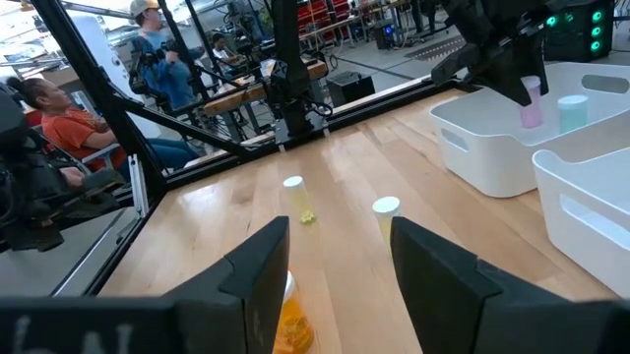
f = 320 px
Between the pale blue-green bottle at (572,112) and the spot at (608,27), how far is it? Somewhere around 9.7 ft.
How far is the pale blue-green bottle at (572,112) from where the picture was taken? 1.1 ft, roughly.
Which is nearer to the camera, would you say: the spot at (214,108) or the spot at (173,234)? I'd say the spot at (173,234).
